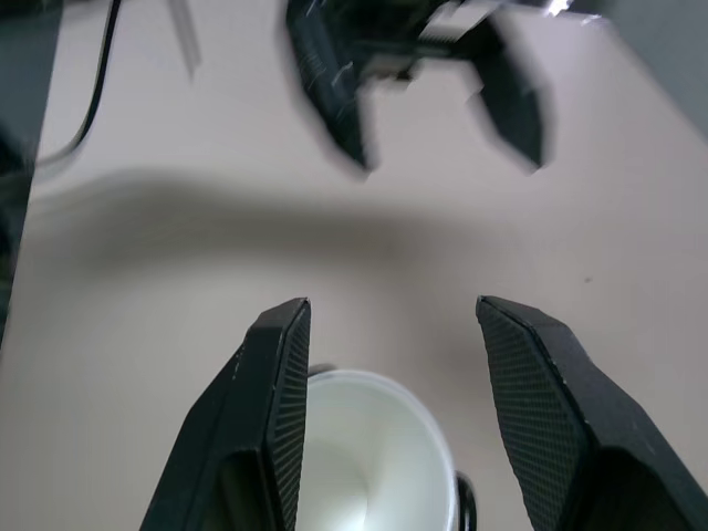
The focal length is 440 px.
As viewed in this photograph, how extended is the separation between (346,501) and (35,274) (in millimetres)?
248

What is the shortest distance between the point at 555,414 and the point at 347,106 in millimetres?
127

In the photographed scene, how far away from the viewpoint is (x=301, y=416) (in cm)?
8.0

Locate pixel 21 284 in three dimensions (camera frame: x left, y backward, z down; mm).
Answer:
(214, -286, 12)

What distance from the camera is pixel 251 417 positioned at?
63 mm

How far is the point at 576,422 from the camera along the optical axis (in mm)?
62

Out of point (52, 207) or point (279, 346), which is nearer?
point (279, 346)

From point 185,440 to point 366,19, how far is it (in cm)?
17.1

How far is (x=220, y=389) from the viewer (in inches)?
2.67

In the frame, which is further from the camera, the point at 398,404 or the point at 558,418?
the point at 398,404

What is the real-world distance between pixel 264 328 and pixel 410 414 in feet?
0.425

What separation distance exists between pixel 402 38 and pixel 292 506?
0.597 feet

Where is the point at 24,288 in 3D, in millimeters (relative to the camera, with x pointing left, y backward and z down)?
(211, -285, 14)

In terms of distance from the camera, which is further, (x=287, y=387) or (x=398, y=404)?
(x=398, y=404)

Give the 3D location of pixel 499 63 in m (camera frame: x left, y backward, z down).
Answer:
(-0.065, -0.187, -0.087)

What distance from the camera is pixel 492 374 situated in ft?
0.315

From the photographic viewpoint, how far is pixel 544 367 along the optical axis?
7.0 cm

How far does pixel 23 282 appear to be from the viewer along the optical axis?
0.287 meters

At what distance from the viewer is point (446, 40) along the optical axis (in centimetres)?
19.5

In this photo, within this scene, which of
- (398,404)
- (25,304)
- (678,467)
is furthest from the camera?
(25,304)

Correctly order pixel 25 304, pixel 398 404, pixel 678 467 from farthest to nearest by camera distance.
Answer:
pixel 25 304 > pixel 398 404 > pixel 678 467

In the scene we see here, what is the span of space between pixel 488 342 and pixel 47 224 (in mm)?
330

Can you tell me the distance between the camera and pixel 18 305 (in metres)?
0.278
